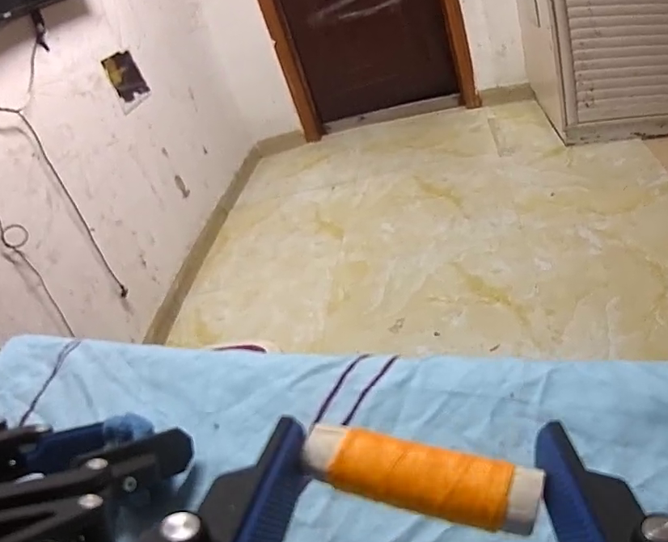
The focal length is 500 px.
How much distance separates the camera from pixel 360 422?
0.18 metres

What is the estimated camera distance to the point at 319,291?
61.05 inches

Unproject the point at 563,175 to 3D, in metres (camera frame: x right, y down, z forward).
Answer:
(0.806, -0.357, 1.629)

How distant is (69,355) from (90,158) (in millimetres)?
1329

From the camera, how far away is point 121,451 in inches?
6.47

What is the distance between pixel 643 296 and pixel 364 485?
1.26 meters

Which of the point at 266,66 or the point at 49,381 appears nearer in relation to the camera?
the point at 49,381

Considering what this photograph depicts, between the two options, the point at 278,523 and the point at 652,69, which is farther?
the point at 652,69

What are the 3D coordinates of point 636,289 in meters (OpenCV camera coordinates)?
(0.776, 0.037, 1.120)

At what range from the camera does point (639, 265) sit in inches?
46.37

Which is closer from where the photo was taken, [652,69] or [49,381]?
[49,381]

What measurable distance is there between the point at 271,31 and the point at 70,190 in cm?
138.1

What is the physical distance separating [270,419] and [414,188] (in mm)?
1736

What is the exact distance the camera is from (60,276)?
1226mm

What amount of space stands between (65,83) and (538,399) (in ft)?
5.25

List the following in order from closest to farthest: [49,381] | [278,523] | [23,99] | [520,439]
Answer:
[278,523] < [520,439] < [49,381] < [23,99]

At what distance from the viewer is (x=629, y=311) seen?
3.533 feet

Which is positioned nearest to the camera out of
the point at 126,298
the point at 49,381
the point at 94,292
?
the point at 49,381

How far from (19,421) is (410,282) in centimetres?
125.7

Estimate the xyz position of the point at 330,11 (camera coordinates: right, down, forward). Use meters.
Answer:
(-0.062, -1.271, 2.214)

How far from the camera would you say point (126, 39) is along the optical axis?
1621mm

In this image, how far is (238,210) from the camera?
2224mm

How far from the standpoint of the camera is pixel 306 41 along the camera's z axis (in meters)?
2.31
